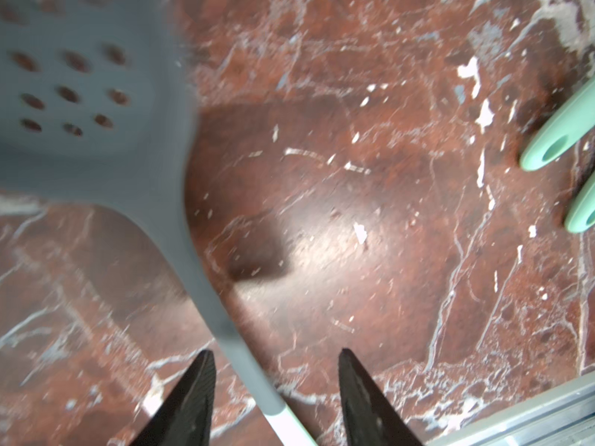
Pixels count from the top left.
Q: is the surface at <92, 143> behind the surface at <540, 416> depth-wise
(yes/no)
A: no
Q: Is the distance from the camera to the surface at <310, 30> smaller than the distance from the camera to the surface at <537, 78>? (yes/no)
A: yes
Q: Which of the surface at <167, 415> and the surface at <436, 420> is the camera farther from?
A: The farther one is the surface at <436, 420>.
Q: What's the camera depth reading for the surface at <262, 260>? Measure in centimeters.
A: 12.3 centimeters.
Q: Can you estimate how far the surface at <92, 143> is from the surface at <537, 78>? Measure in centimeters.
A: Straight line: 20.9 centimeters.
